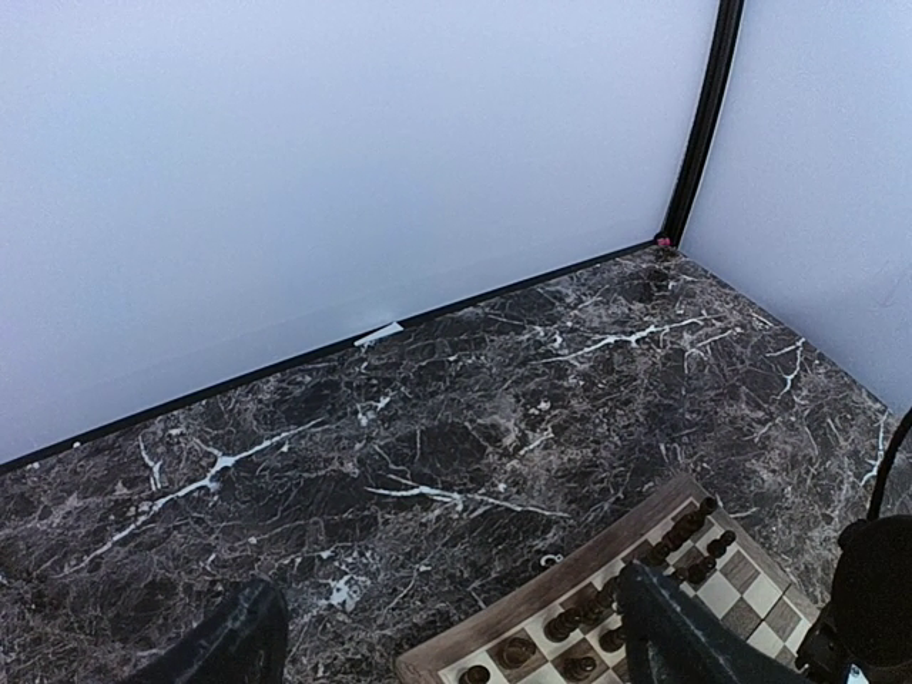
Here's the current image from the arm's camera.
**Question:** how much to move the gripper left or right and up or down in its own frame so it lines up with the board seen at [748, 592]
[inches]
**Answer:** right: 9.2 in; down: 8.3 in

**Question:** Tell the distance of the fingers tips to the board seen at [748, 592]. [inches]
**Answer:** 13.4 in

